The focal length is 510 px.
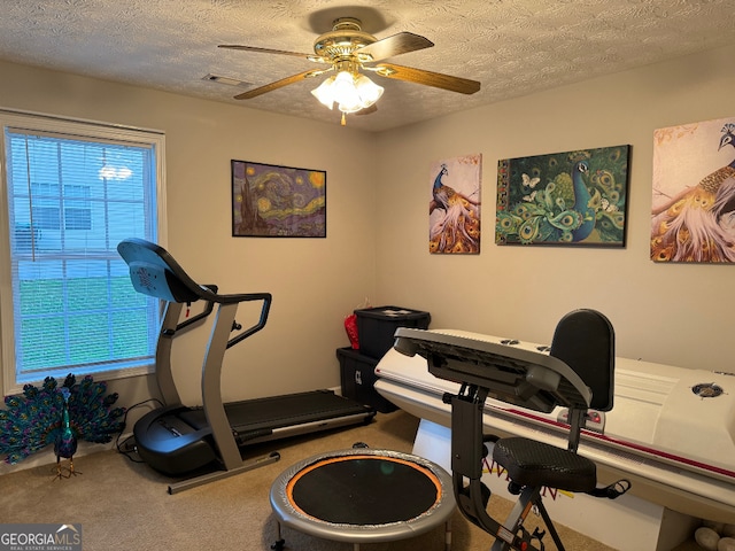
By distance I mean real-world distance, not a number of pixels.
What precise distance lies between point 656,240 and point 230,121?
3.11m

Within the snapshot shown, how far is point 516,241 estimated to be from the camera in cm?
373

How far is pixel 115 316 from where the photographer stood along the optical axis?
362 centimetres

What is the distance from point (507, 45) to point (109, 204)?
9.14ft

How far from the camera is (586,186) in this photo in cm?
329

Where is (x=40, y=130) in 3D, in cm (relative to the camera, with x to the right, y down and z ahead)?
(-208, -92, 321)

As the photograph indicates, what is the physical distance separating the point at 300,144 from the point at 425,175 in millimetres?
1120

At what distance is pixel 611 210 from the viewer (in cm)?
317

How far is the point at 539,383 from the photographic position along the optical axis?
4.22ft

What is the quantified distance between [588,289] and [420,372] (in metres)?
1.24

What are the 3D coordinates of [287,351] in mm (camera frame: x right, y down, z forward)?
(-697, 667, 4414)

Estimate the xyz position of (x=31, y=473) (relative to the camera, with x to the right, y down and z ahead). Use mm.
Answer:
(-2104, 1241, 3166)

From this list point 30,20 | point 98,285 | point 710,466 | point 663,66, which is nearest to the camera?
point 710,466

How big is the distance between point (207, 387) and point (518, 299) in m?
2.26

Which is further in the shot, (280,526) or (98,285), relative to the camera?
(98,285)

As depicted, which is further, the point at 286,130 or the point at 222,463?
the point at 286,130

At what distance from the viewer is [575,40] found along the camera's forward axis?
2645mm

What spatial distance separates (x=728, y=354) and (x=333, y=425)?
8.36 ft

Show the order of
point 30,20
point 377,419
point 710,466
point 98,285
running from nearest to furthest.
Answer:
point 710,466 < point 30,20 < point 98,285 < point 377,419

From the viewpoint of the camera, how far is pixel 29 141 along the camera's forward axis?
127 inches

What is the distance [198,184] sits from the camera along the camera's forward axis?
3.84 meters

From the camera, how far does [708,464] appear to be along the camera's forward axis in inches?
80.8

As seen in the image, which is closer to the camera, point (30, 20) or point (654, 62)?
point (30, 20)
